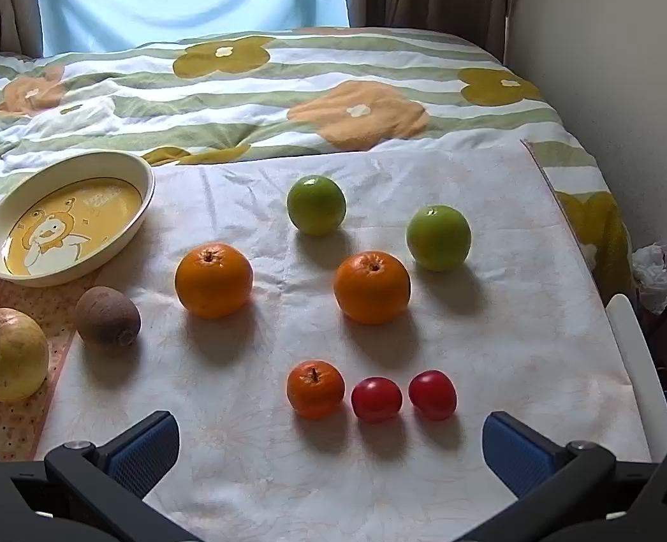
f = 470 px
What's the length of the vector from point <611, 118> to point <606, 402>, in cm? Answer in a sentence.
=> distance from point <611, 118> to point <606, 402> is roughly 93.6 cm
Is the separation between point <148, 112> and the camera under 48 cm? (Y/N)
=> N
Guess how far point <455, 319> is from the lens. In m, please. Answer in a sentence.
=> Along the camera's viewing axis, point <455, 319> is 0.372 m out.
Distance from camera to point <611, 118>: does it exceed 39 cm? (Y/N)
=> Y
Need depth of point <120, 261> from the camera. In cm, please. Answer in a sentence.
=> The range from the camera to point <120, 261> is 41.3 cm.
